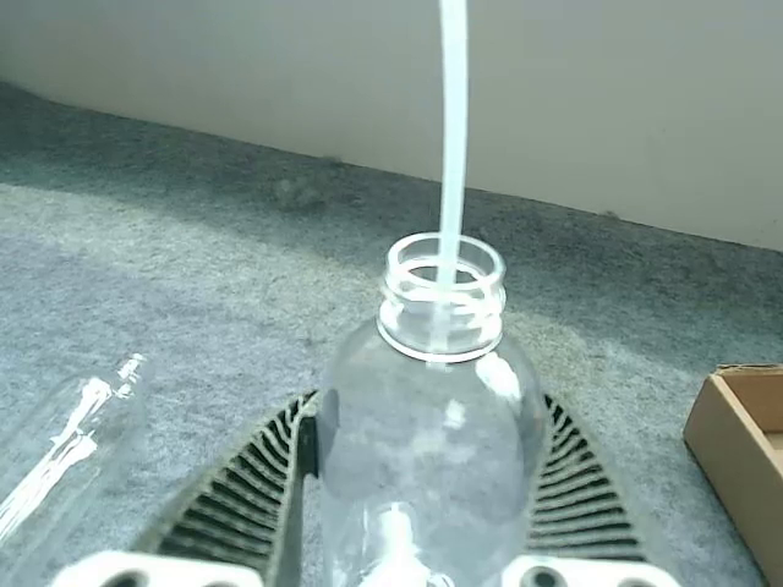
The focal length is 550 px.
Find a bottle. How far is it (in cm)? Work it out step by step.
Location: (433, 439)
Endpoints: (319, 410), (546, 410)
Span in the image = 546 - 319 = 227 px
Real span ≈ 4.8 cm
Distance = focal length × real span / span in the image = 550 × 4.8 / 227 = 11.6 cm
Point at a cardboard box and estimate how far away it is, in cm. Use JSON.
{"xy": [732, 434], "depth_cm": 23.0}
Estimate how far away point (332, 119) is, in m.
0.491
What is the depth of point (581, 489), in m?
0.098
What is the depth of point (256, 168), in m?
0.491
